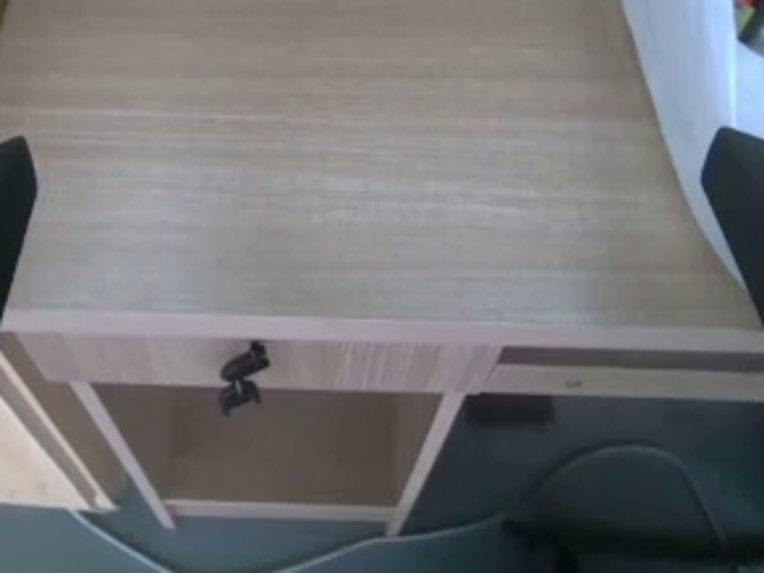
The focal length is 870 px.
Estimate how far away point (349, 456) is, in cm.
96.2
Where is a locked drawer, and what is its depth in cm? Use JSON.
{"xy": [119, 359], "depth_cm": 52.8}
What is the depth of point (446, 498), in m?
1.05
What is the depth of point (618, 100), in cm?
50.8
